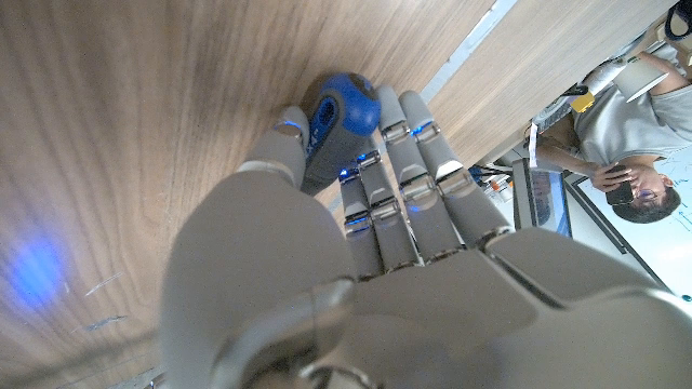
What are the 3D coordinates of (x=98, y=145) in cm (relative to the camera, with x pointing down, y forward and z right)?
(-2.5, 10.7, -11.0)

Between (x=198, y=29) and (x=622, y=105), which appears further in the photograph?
(x=622, y=105)

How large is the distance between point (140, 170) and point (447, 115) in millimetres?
236

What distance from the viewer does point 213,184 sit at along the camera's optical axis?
15.9cm

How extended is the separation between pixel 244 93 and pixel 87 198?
9.8 cm

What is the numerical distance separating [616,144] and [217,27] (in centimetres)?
165.7

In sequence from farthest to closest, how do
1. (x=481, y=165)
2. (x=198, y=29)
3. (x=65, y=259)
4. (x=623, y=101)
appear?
(x=623, y=101) → (x=481, y=165) → (x=65, y=259) → (x=198, y=29)

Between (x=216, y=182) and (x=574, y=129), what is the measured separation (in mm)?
1675

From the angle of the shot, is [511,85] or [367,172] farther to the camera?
[511,85]

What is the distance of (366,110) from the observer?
0.353 feet

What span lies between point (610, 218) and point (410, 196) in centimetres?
191.2

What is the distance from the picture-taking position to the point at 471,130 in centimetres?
28.5

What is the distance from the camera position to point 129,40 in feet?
0.27

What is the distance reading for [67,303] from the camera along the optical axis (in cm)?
19.7

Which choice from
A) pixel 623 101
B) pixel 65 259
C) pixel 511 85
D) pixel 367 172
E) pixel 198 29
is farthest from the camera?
pixel 623 101

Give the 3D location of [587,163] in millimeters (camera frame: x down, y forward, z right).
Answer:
(-183, 1116, 1120)

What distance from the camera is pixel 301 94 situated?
0.13m

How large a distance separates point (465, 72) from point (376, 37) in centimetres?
9.8

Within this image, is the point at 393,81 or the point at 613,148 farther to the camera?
the point at 613,148

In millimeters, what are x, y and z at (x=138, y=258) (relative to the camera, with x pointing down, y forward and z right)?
(38, 191, -166)

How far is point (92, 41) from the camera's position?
7.9 cm

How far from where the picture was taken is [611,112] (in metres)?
1.08

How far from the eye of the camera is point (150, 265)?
0.679 ft
